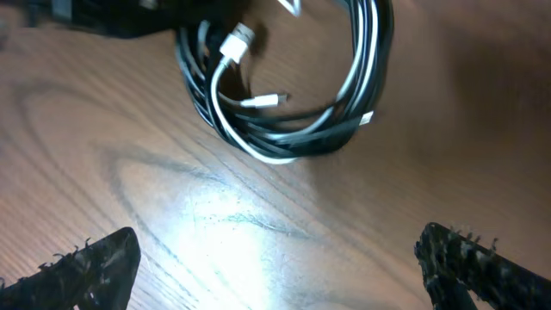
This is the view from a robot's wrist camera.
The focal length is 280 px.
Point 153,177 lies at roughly 22.7 cm from the camera.
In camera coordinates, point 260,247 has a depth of 21.0 cm.
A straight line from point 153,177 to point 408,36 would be 22.2 cm long.
